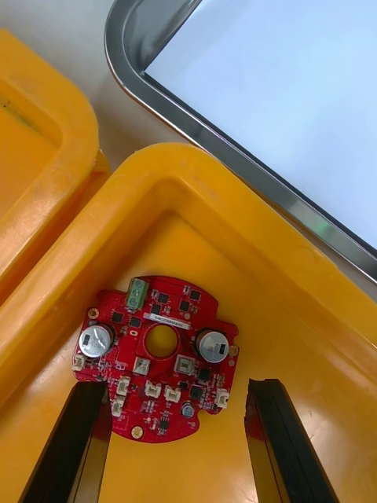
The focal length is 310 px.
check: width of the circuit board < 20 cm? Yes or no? yes
